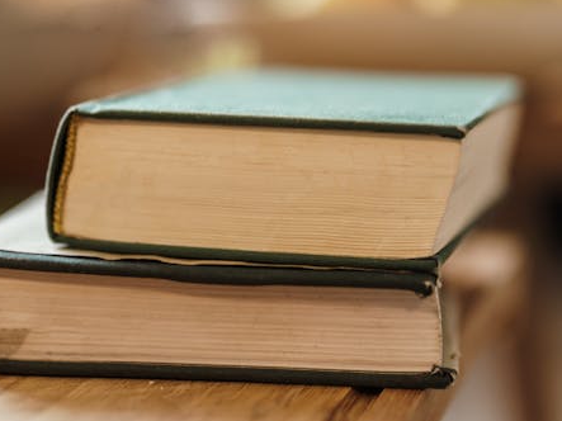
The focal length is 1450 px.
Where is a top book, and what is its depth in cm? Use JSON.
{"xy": [283, 168], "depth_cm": 42.5}
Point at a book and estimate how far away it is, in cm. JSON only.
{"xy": [185, 313], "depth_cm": 43.1}
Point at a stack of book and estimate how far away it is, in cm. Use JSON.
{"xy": [241, 231], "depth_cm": 42.7}
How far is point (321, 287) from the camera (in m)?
0.423
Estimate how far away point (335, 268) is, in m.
0.420
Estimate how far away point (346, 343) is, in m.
0.426
